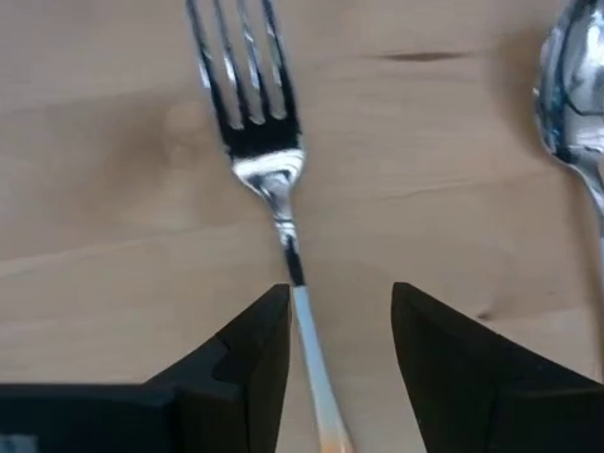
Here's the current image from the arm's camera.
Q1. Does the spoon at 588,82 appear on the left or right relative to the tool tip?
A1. Right.

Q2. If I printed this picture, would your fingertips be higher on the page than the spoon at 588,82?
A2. No.

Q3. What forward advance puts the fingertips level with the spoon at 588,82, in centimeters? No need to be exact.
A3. 4 centimeters forward.

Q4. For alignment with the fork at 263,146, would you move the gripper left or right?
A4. I'm going with left.

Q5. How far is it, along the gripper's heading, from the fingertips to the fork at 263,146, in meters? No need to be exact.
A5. About 0.04 meters along the axis.

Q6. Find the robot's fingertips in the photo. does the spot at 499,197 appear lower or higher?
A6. In the photo, the spot at 499,197 appears higher than the robot's fingertips.

